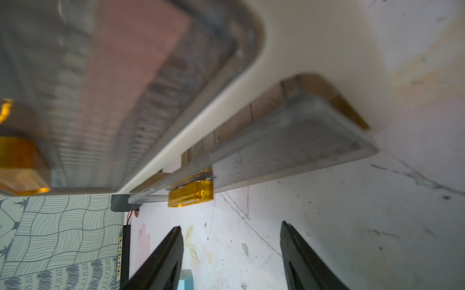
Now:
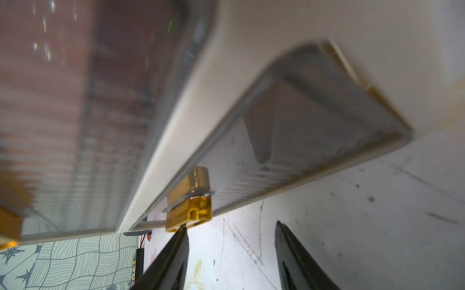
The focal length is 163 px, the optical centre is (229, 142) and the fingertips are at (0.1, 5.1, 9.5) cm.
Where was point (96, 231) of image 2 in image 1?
[100, 190]
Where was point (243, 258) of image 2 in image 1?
[232, 217]
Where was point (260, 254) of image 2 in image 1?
[247, 211]
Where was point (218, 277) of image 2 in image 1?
[209, 236]
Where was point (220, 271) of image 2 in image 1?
[210, 231]
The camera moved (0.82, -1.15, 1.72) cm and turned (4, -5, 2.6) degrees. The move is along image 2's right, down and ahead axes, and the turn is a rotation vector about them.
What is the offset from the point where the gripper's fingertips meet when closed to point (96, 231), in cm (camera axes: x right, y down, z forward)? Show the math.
In image 1: (100, 190)
Lens distortion: small, but non-square pixels can throw off triangulation
Depth ≈ 12.4 cm
Right of the camera ≈ -10.2 cm
Down from the camera ≈ 6.4 cm
Offset = (right, down, depth) − fingertips = (-10.2, 6.4, 12.4) − (0.1, 5.1, 9.5) = (-10.3, 1.3, 2.9) cm
Would the fingertips close on that exact spot? no
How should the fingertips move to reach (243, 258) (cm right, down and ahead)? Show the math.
In image 1: (232, 217)
Lens distortion: small
Corrected for the turn = (232, 217) rotated by (-4, 5, -2.6) degrees = (250, 231)
Parallax in y = 231 − 258 = -27 px
Pixels from centre = 231 − 142 = 89 px
Depth = (focal length × move down − pixels from centre × move ahead) / parallax = (163 × (-1.15) − 89 × 1.72) / (-27) = (-187.45 − 153.08) / (-27) = -340.53 / (-27) = 12.6 cm
Right of the camera ≈ 1.0 cm
Down from the camera ≈ 8.5 cm
Offset = (right, down, depth) − fingertips = (1.0, 8.5, 12.6) − (0.1, 5.1, 9.5) = (0.9, 3.4, 3.1) cm
Would the fingertips close on that exact spot? no
